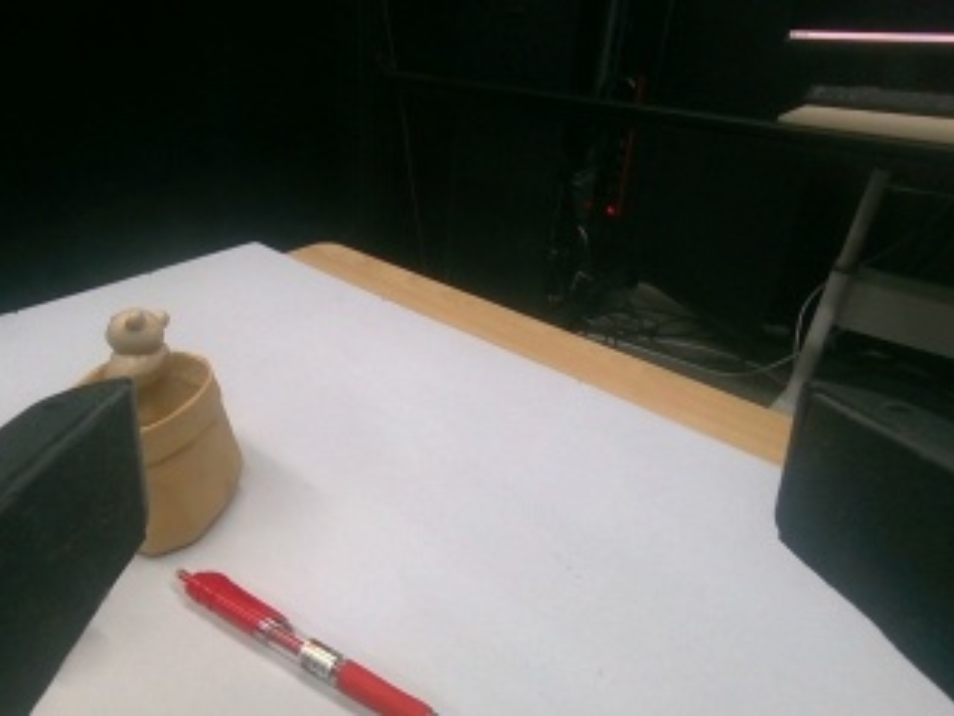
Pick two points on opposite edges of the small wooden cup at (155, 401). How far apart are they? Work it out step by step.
True span ≈ 11.7 cm
Edges: (124, 311), (202, 533)
Span in the image = √((202 − 124)² + (533 − 311)²) = 235 px
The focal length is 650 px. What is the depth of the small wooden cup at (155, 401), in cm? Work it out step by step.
Distance = focal length × true span / span in the image = 650 × 11.7 / 235 = 32.4 cm
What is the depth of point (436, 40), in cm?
144.5
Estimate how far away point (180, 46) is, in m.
1.109
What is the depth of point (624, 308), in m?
2.141
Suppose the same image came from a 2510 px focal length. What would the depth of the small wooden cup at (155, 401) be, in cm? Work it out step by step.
Distance = focal length × true span / span in the image = 2510 × 11.7 / 235 = 125.0 cm
